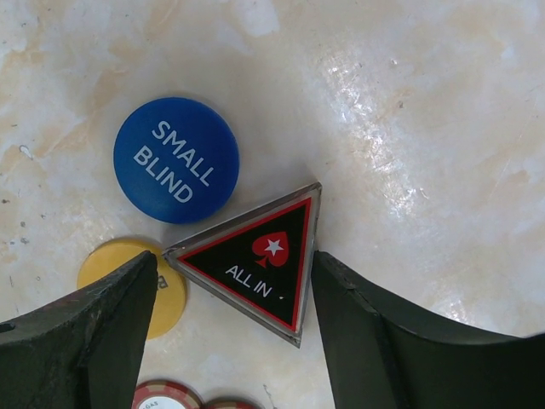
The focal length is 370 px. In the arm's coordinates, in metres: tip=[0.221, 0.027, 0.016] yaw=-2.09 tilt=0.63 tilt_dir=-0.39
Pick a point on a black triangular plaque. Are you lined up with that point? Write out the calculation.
Black triangular plaque: pixel (246, 259)
Spot straight below the gripper: (235, 257)
Error right in the picture ≈ 0.004 m
Error up in the picture ≈ 0.002 m
Picture right, in the arm's axes = (cos(yaw), sin(yaw)) = (cos(-2.09), sin(-2.09)) = (-0.496, -0.868)
Picture up, in the arm's axes = (-sin(yaw), cos(yaw)) = (0.868, -0.496)
Move = error right × picture right + error up × picture up = 0.004 × (-0.496, -0.868) + 0.002 × (0.868, -0.496) = (0.000, -0.004) m
Goal = tip + move = (0.221, 0.027) + (0.000, -0.004) = (0.221, 0.023) m
Distance to move = √(0.000² + (-0.004)²) = 0.004 m
Lined up (within 0.02 m)? 0.004 < 0.02, so yes
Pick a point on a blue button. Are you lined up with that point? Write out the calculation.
Blue button: pixel (176, 146)
Spot straight below the gripper: (235, 257)
Error right in the picture ≈ -0.023 m
Error up in the picture ≈ 0.044 m
Picture right, in the arm's axes = (cos(yaw), sin(yaw)) = (cos(-2.09), sin(-2.09)) = (-0.496, -0.868)
Picture up, in the arm's axes = (-sin(yaw), cos(yaw)) = (0.868, -0.496)
Move = error right × picture right + error up × picture up = -0.023 × (-0.496, -0.868) + 0.044 × (0.868, -0.496) = (0.050, -0.002) m
Goal = tip + move = (0.221, 0.027) + (0.050, -0.002) = (0.271, 0.025) m
Distance to move = √(0.050² + (-0.002)²) = 0.050 m
Lined up (within 0.02 m)? 0.050 ≥ 0.02, so no
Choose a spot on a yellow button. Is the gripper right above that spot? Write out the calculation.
Yellow button: pixel (118, 250)
Spot straight below the gripper: (235, 257)
Error right in the picture ≈ -0.050 m
Error up in the picture ≈ 0.000 m
Picture right, in the arm's axes = (cos(yaw), sin(yaw)) = (cos(-2.09), sin(-2.09)) = (-0.496, -0.868)
Picture up, in the arm's axes = (-sin(yaw), cos(yaw)) = (0.868, -0.496)
Move = error right × picture right + error up × picture up = -0.050 × (-0.496, -0.868) + 0.000 × (0.868, -0.496) = (0.025, 0.043) m
Goal = tip + move = (0.221, 0.027) + (0.025, 0.043) = (0.246, 0.070) m
Distance to move = √(0.025² + 0.043²) = 0.050 m
Lined up (within 0.02 m)? 0.050 ≥ 0.02, so no
